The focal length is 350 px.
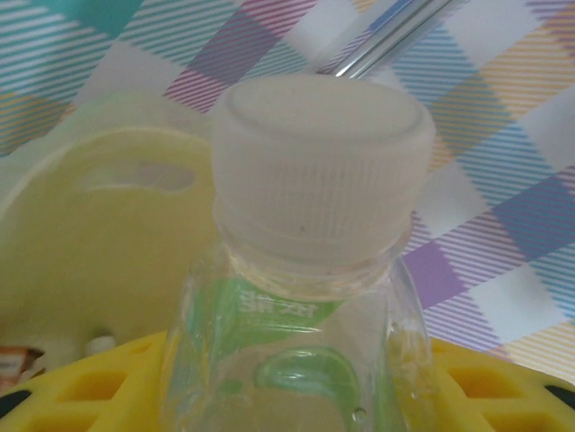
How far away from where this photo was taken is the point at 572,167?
0.455 m

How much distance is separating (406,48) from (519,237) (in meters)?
0.324

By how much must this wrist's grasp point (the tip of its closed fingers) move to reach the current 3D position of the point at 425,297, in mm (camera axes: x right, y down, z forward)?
(224, 90, 458)

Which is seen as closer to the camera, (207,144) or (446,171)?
(207,144)

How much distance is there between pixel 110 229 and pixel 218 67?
0.245 meters

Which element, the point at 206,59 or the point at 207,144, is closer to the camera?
the point at 207,144

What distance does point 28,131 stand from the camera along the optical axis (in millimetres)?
345

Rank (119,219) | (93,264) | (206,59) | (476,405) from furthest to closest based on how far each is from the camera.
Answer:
(206,59) → (93,264) → (119,219) → (476,405)

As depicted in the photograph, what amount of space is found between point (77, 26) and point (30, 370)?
0.947 ft

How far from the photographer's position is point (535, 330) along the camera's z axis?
0.485 m

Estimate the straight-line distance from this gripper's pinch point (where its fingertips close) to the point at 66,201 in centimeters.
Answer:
16.4

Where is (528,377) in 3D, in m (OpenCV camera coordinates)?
(0.046, 0.030, 0.066)

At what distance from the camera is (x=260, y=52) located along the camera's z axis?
16.99 inches

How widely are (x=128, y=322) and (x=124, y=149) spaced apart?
0.807ft

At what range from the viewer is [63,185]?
0.172 metres

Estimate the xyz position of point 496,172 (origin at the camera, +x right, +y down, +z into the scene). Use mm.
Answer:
(303, -64, 496)

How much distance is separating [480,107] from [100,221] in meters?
0.508

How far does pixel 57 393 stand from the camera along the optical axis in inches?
2.58

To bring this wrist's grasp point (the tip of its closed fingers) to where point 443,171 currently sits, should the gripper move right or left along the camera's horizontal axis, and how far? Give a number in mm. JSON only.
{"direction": "right", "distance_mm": 241}

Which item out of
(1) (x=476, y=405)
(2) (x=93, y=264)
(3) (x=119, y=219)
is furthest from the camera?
(2) (x=93, y=264)

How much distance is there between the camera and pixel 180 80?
403 millimetres

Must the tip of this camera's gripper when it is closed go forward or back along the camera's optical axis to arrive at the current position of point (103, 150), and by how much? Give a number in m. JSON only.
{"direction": "forward", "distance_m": 0.084}

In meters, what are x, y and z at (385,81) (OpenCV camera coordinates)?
(0.165, -0.215, 0.558)

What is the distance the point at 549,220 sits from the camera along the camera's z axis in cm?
47.0

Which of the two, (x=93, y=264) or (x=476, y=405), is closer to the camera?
(x=476, y=405)

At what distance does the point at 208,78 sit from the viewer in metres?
0.426

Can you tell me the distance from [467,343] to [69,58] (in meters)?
0.610
